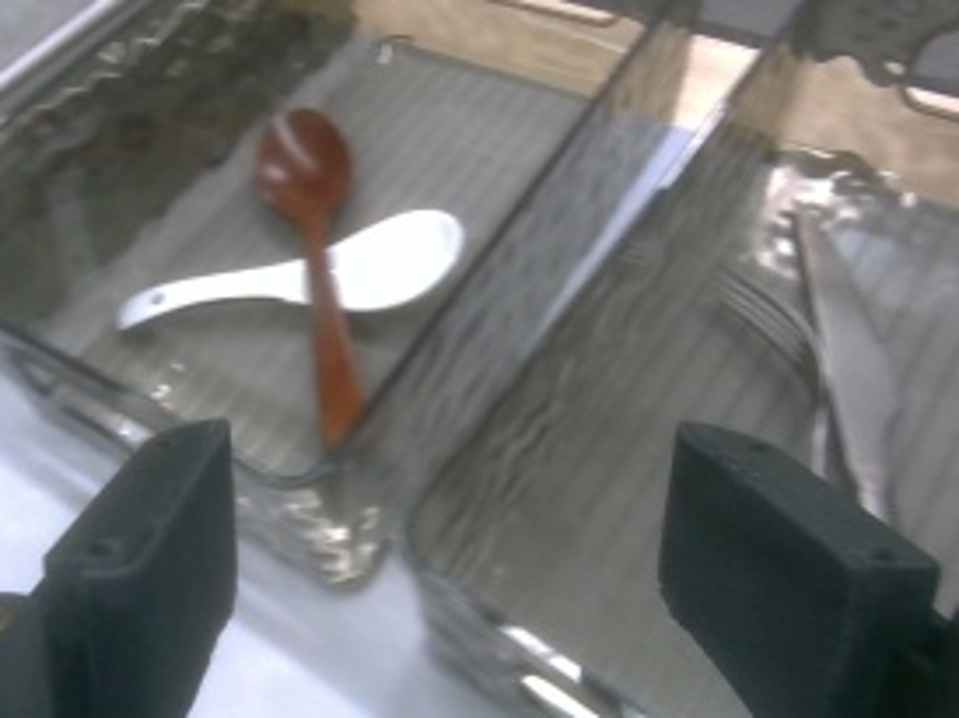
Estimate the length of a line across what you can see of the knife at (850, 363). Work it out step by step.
Real span ≈ 2.3 cm
Edge pixels: (824, 370), (888, 354)
Span in the image = √((888 − 824)² + (370 − 354)²) = 66 px
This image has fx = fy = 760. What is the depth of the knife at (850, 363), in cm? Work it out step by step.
Depth = focal length × real span ÷ span in the image = 760 × 2.3 ÷ 66 = 26.5 cm
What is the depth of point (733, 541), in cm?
8.5
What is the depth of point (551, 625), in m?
0.221
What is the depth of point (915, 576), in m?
0.067
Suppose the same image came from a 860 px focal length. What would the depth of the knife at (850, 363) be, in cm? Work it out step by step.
Depth = focal length × real span ÷ span in the image = 860 × 2.3 ÷ 66 = 30.0 cm
